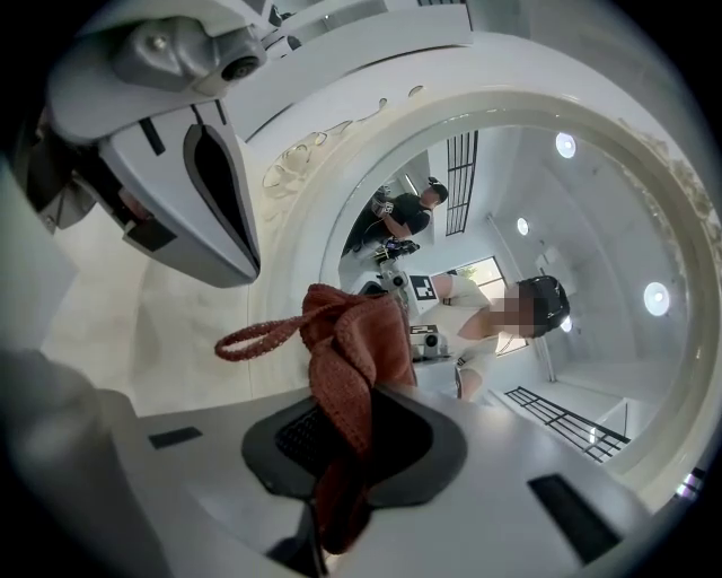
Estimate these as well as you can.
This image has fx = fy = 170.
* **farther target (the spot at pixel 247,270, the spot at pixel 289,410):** the spot at pixel 247,270
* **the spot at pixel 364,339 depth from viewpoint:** 95 mm
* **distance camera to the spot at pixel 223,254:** 63 mm
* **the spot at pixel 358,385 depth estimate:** 79 mm
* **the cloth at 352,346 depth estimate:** 87 mm
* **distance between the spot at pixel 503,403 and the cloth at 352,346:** 5723 mm
